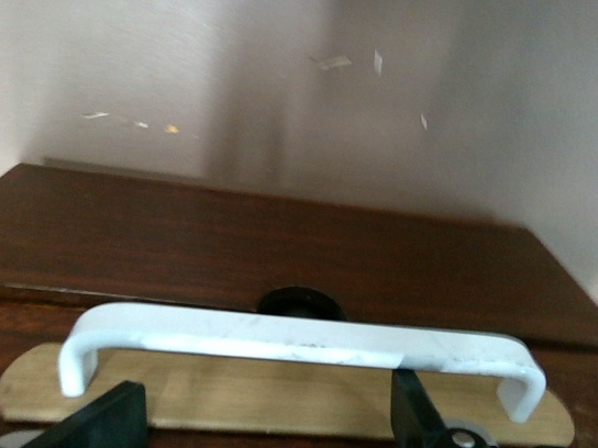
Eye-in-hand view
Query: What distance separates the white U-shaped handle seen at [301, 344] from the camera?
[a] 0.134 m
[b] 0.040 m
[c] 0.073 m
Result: [a]
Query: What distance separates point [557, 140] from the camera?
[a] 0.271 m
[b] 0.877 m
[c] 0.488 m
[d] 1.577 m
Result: [a]
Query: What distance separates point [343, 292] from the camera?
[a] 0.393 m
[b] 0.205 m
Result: [b]
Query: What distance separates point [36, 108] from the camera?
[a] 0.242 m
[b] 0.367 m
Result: [a]
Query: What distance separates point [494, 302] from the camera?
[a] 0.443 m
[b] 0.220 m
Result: [b]
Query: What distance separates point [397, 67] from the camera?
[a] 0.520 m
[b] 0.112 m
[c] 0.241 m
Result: [c]
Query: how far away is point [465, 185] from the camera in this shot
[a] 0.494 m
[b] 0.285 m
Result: [b]
